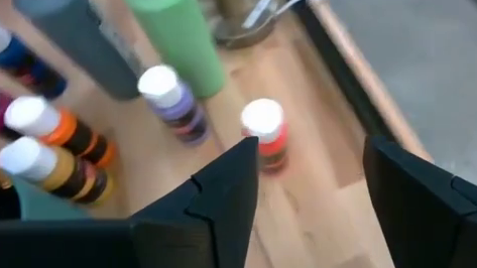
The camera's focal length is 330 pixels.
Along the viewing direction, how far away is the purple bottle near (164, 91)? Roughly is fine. ~24 cm
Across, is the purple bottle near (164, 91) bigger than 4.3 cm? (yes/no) no
